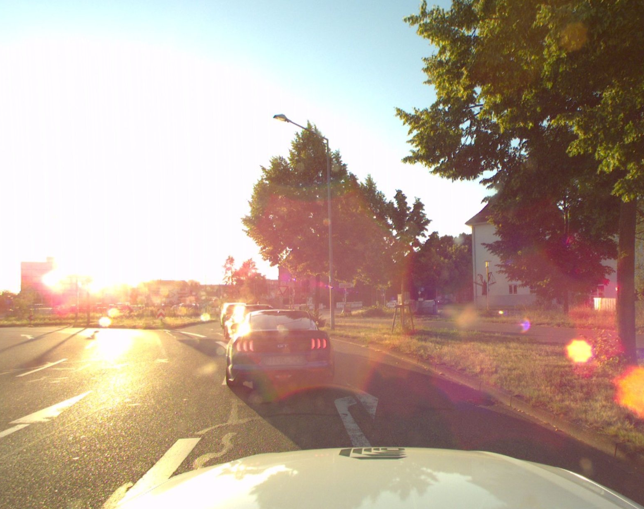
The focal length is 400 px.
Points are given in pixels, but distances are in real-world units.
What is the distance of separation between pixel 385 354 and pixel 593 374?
6068mm

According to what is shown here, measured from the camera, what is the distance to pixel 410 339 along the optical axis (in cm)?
1423

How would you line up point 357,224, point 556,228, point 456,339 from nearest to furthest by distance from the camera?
point 456,339
point 556,228
point 357,224

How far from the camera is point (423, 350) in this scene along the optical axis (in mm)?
11173

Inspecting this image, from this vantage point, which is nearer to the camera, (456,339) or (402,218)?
(456,339)

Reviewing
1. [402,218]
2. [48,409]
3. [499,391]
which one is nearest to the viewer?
[499,391]

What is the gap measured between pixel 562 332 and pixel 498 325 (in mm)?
4673

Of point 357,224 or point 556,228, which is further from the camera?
point 357,224

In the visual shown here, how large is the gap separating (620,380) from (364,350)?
7634 millimetres

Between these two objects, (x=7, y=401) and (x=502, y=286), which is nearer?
(x=7, y=401)

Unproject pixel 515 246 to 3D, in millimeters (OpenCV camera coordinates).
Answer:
(9481, -407, 18733)

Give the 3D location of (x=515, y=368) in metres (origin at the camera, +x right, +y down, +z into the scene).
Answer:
(3.84, 2.21, 7.38)

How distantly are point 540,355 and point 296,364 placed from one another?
6748mm

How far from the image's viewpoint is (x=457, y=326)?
64.9ft

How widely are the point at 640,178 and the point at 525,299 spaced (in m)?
50.6

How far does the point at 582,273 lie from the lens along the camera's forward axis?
17.6 m

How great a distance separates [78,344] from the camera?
17.7 meters

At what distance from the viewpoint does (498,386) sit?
6059 millimetres

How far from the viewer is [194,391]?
285 inches

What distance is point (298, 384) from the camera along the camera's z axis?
22.7 feet

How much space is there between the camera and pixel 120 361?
38.1ft

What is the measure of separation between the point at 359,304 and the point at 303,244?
58468 millimetres

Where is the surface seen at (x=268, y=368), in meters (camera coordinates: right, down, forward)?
(-0.82, 1.81, 6.41)
